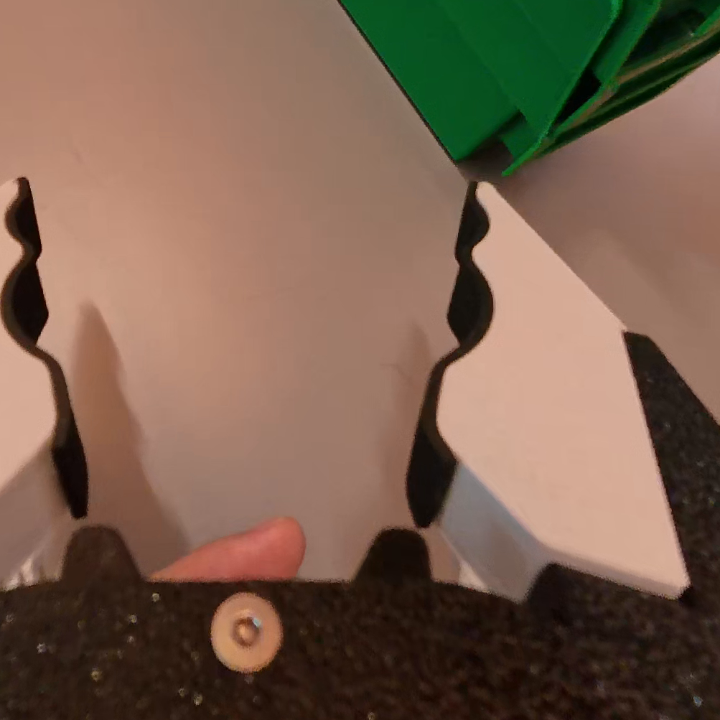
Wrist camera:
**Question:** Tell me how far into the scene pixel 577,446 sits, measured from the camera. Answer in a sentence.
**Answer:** The distance between the lens and pixel 577,446 is 8.1 centimeters.

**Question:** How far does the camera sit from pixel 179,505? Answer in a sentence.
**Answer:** The camera's distance to pixel 179,505 comes out to 18.9 centimeters.

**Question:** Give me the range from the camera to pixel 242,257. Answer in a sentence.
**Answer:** From where the picture was taken, pixel 242,257 is about 20.9 centimeters away.

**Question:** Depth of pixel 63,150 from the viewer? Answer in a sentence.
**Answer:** The range from the camera to pixel 63,150 is 19.1 centimeters.

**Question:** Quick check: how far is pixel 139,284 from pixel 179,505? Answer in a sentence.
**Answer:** The segment joining pixel 139,284 and pixel 179,505 has a length of 7.4 centimeters.

